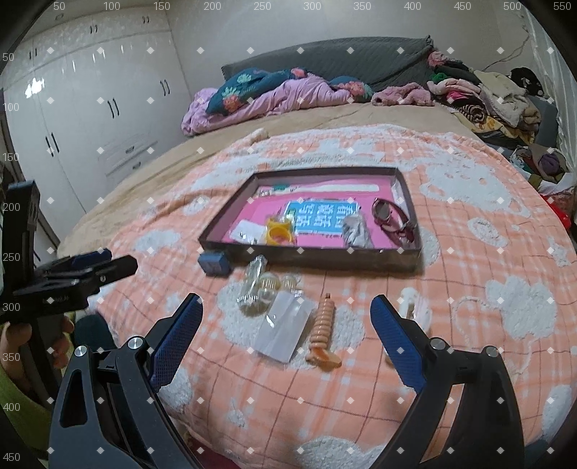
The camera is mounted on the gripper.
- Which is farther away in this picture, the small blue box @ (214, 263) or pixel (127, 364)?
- the small blue box @ (214, 263)
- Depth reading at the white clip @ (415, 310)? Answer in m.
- 0.18 m
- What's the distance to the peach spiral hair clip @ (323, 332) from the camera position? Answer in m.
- 0.20 m
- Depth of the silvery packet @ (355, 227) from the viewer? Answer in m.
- 0.27 m
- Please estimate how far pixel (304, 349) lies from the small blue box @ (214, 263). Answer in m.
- 0.16 m
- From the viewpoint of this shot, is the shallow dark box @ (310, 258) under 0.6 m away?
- yes
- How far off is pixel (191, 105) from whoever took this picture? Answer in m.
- 1.54 m
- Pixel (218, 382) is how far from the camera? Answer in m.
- 0.19 m
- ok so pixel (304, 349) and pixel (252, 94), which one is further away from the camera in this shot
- pixel (252, 94)
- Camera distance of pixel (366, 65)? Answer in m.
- 1.41 m
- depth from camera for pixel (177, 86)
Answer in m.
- 2.14 m
